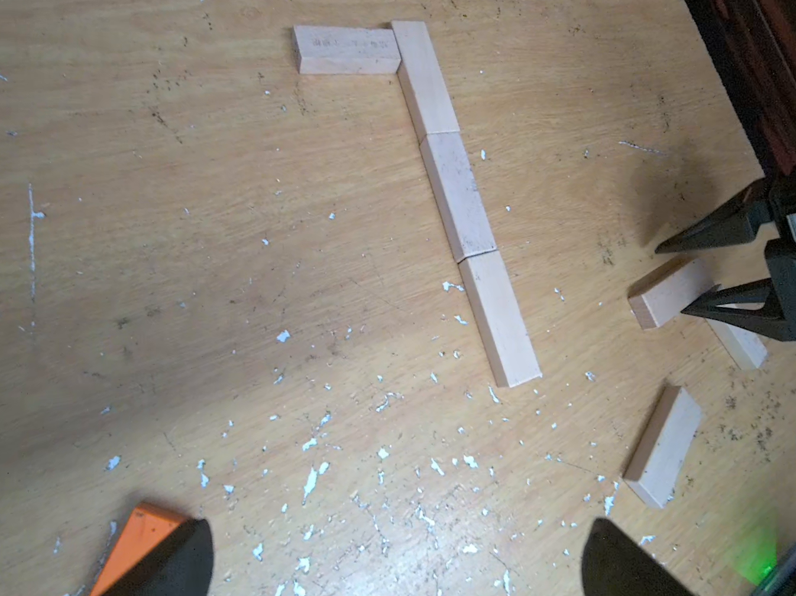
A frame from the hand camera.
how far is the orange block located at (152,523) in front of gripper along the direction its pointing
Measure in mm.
65
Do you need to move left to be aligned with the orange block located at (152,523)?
yes
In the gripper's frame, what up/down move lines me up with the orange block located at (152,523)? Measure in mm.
down 82
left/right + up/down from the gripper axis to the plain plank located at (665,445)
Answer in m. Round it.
right 0.21, then down 0.14
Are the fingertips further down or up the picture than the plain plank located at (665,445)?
down
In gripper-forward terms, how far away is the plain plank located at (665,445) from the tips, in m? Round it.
0.17
